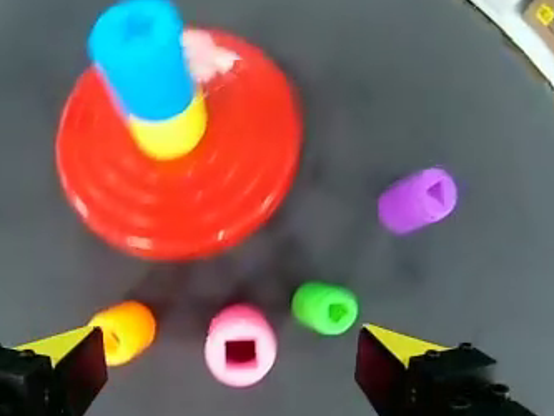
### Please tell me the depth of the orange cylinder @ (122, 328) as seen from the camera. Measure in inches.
~7 in.

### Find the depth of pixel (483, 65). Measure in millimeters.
~289 mm.

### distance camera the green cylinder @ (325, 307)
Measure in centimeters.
~18 cm.

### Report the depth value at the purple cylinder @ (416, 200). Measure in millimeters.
~201 mm.

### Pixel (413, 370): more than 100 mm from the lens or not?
No.

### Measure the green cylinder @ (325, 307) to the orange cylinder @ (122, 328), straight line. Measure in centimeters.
~11 cm.

